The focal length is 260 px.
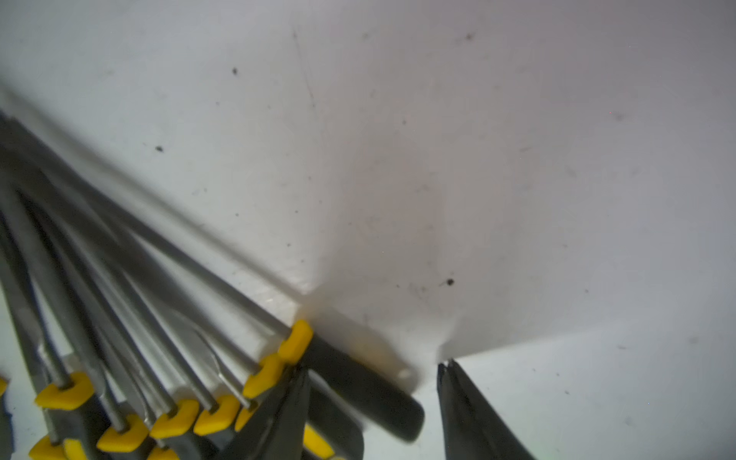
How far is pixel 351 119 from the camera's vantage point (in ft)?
0.237

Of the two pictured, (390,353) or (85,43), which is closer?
(85,43)

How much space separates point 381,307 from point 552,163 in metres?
0.069

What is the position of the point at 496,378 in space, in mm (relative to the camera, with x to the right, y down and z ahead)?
(53, 58, 107)

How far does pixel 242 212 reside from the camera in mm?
82

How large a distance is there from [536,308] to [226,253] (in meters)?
0.111

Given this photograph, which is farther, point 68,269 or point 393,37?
point 68,269

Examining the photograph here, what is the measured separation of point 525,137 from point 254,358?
0.120 meters

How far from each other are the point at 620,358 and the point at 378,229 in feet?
0.358

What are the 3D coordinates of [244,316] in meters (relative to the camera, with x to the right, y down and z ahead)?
(-0.047, 0.031, 0.097)

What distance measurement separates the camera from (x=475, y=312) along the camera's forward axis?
95 mm

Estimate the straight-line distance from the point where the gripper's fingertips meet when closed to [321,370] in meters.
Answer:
0.019

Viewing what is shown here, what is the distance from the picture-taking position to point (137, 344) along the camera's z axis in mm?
101

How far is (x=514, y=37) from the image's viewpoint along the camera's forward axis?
65 mm

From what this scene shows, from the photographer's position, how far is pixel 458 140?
0.074m

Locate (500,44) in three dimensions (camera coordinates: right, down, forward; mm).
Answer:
(34, -44, 66)

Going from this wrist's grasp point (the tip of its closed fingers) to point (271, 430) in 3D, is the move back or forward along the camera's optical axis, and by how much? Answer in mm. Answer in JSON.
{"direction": "back", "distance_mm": 27}

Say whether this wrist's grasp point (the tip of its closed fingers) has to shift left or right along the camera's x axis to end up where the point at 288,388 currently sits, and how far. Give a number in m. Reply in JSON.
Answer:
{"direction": "left", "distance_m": 0.026}

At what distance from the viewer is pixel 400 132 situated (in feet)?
0.240

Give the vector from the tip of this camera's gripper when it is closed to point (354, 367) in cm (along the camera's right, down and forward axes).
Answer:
(-0.6, 0.0, 0.6)

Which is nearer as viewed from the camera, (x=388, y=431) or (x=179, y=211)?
(x=179, y=211)

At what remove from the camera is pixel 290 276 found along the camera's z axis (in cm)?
9.0

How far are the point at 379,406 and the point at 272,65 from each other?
0.373 feet

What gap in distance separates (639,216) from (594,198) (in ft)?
0.055

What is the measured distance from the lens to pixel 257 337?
10.0cm
